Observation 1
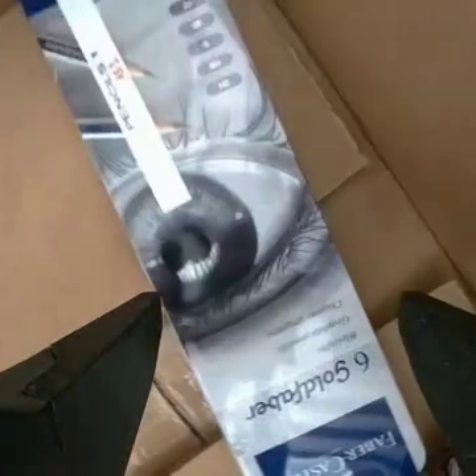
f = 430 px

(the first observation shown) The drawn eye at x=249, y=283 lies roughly 0.6 inches from the fingertips.
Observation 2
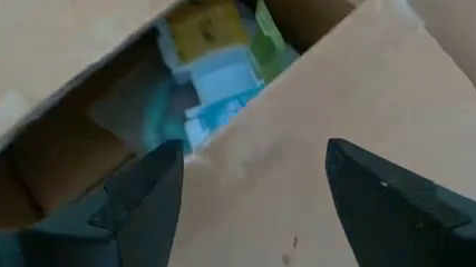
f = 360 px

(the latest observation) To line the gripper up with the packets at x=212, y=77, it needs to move 0.7 inches to the left.
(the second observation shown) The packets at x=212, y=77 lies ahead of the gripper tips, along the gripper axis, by 4.4 inches.
